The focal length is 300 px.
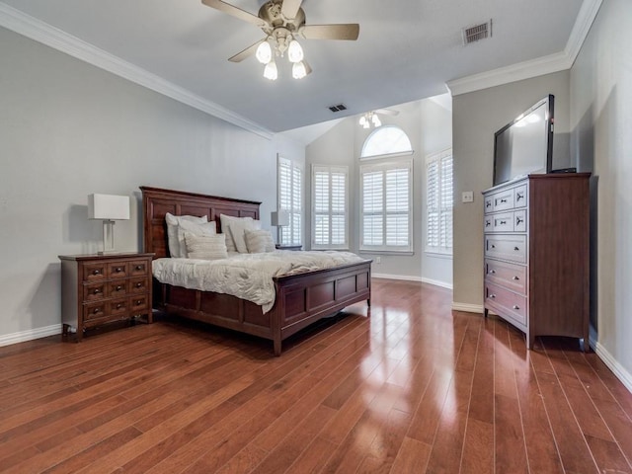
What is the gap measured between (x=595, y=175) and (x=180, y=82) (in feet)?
14.7

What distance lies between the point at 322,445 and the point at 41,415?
1.51 meters

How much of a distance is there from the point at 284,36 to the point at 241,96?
1.87 meters

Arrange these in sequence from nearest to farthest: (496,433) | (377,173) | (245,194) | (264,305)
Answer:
1. (496,433)
2. (264,305)
3. (245,194)
4. (377,173)

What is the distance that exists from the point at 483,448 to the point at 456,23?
3225 millimetres

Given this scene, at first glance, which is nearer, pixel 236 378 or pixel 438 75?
pixel 236 378

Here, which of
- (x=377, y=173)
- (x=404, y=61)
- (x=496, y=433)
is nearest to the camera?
(x=496, y=433)

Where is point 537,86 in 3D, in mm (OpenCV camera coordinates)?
(2455, -1667, 3357)

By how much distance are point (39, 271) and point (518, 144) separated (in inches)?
187

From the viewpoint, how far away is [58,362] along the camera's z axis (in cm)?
227

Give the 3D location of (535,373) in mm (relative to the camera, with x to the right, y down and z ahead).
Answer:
(1524, 949, 2104)

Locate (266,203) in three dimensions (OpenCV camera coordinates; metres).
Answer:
(-0.92, -0.61, 5.59)

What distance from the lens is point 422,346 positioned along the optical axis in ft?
8.58

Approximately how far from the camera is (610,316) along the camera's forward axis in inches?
87.1

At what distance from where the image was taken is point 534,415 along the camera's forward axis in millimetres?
1619

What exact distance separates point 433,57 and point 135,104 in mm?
3402

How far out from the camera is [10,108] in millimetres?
2633

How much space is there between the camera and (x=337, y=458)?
1.31 m

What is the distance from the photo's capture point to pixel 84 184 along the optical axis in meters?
3.09

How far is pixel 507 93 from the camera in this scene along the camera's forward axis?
11.5ft

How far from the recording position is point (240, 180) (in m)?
5.03

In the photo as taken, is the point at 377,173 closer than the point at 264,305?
No
